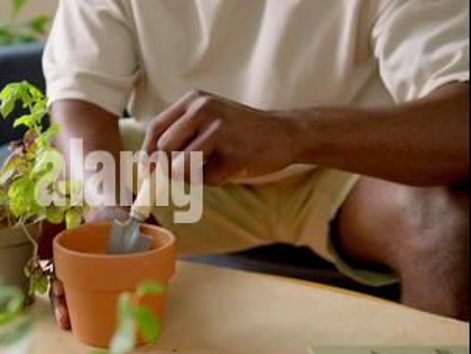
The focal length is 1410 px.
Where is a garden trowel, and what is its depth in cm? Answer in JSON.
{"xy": [138, 215], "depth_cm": 165.9}
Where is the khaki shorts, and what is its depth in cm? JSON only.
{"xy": [264, 214], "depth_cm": 230.9}
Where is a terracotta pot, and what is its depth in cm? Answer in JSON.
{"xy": [108, 276], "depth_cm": 155.9}
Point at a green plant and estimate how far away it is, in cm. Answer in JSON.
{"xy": [2, 325], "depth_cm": 114.0}
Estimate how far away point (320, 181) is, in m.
2.236
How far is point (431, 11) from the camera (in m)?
2.027
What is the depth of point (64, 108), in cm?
223.6
